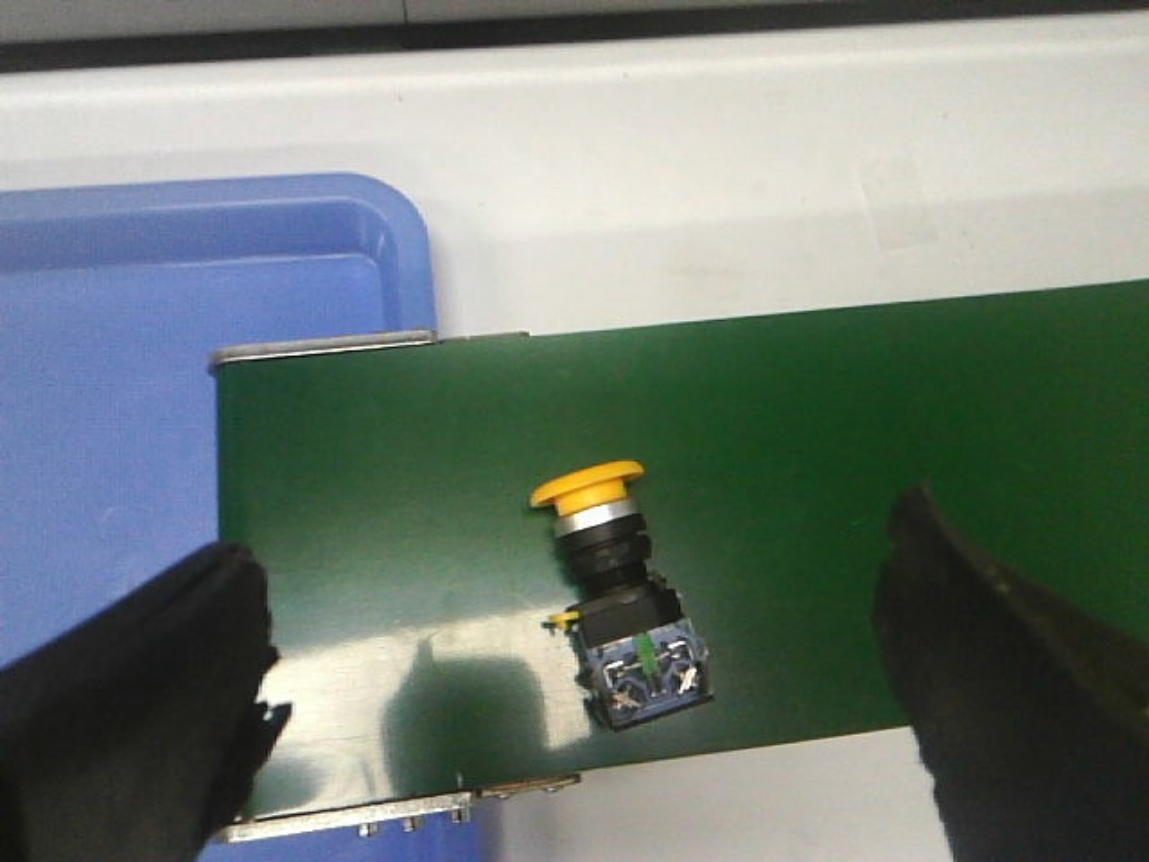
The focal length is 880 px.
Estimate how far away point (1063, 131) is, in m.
0.439
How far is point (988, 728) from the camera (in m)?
0.082
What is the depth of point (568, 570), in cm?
29.3
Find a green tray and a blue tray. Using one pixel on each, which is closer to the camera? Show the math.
Green tray: at (381, 471), depth ≈ 29.8 cm
Blue tray: at (126, 279), depth ≈ 37.3 cm
Depths: 29.8 < 37.3
Answer: green tray
